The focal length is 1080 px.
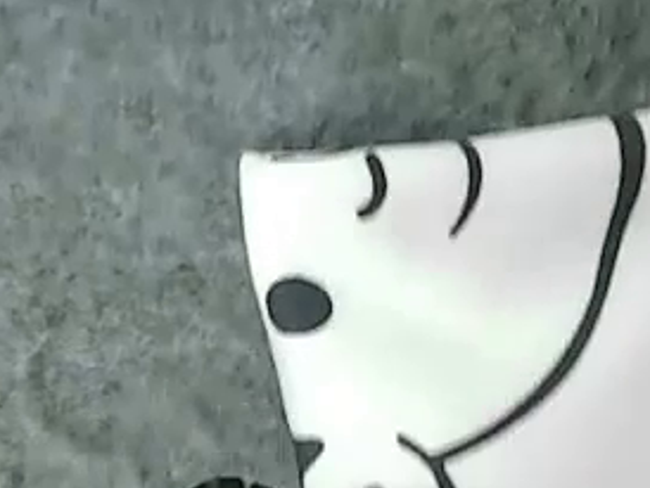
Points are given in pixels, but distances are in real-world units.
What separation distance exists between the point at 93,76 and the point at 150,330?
0.041 meters

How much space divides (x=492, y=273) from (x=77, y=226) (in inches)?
2.60

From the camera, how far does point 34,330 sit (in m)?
0.171

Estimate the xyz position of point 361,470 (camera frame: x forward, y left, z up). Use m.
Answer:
(0.170, -0.006, -0.036)

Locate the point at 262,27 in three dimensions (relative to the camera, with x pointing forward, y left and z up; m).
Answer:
(0.167, 0.010, 0.033)

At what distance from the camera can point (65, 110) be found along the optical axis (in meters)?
0.167

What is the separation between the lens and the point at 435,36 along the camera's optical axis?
17.0 centimetres

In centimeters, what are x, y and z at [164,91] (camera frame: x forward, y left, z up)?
(16.8, 2.5, 2.3)

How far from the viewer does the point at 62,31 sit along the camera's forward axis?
0.165 m

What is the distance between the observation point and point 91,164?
0.168 m

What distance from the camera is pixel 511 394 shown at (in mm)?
172

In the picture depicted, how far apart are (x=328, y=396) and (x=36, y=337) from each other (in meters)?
0.048

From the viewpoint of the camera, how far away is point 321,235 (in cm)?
17.1

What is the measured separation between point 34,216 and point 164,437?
0.042 m

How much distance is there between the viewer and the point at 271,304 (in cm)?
17.2

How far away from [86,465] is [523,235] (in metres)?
0.080

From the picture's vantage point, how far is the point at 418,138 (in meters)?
0.172
